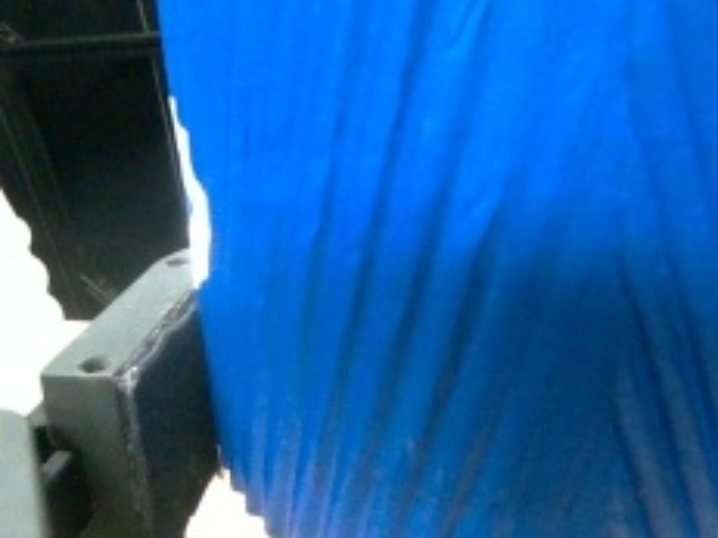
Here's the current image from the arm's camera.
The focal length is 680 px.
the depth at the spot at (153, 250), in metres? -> 1.50 meters or so.
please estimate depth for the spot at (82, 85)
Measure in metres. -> It's 1.34 meters away.
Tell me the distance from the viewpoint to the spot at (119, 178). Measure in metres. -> 1.43 meters, roughly.
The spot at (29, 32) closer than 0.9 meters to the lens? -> no
